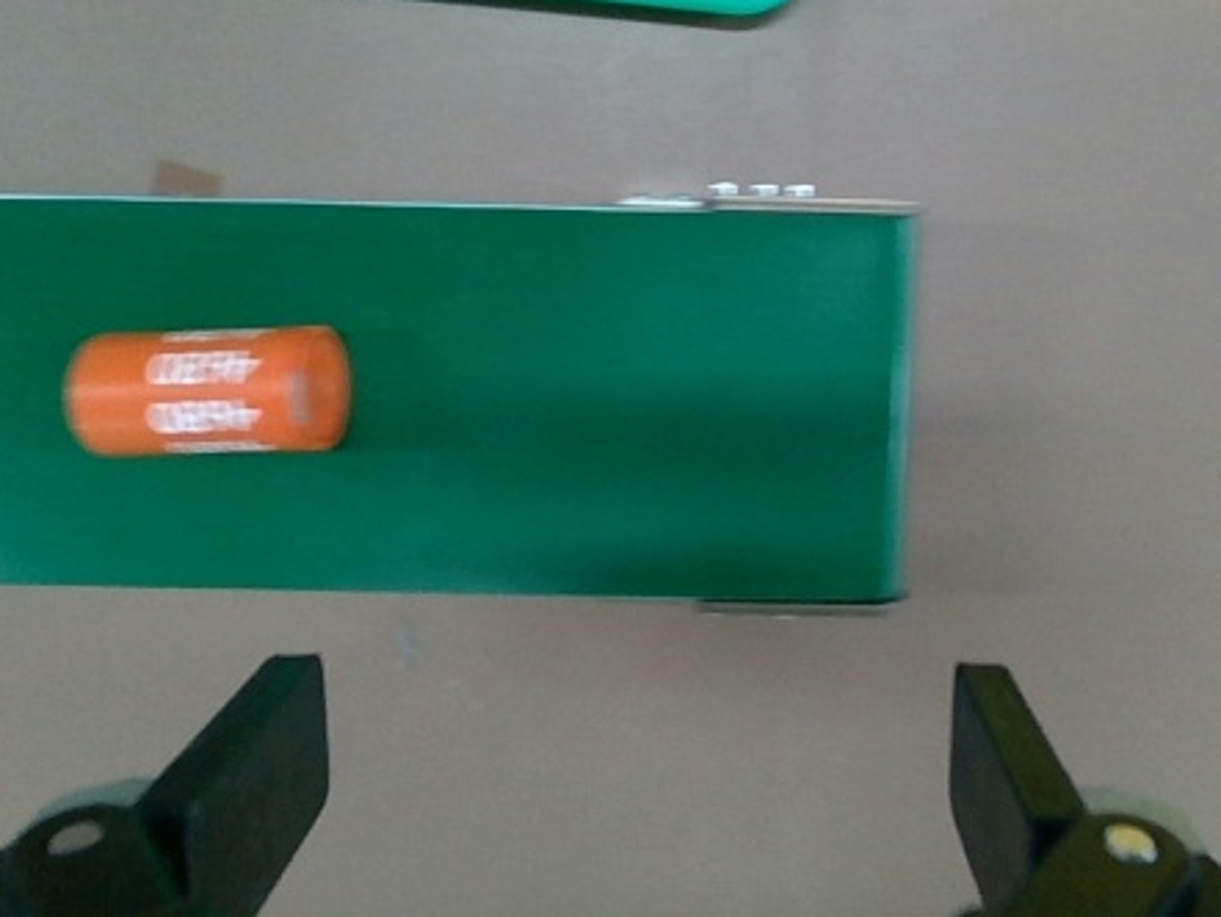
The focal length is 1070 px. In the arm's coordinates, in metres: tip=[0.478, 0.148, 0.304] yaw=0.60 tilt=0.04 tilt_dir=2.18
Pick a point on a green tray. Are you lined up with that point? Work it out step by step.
Green tray: at (622, 401)
Going straight down, the gripper lands at: (685, 414)
Offset right in the picture ≈ -0.023 m
Offset up in the picture ≈ 0.005 m
Picture right, in the arm's axes = (cos(yaw), sin(yaw)) = (cos(0.60), sin(0.60)) = (0.825, 0.565)
Picture up, in the arm's axes = (-sin(yaw), cos(yaw)) = (-0.565, 0.825)
Move = offset right * picture right + offset up * picture up = -0.023 * (0.825, 0.565) + 0.005 * (-0.565, 0.825) = (-0.022, -0.009) m
Goal = tip + move = (0.478, 0.148) + (-0.022, -0.009) = (0.456, 0.139) m
Distance to move = sqrt((-0.022)^2 + (-0.009)^2) = 0.024 m
Lined up (within 0.02 m)? 0.024 >= 0.02, so no
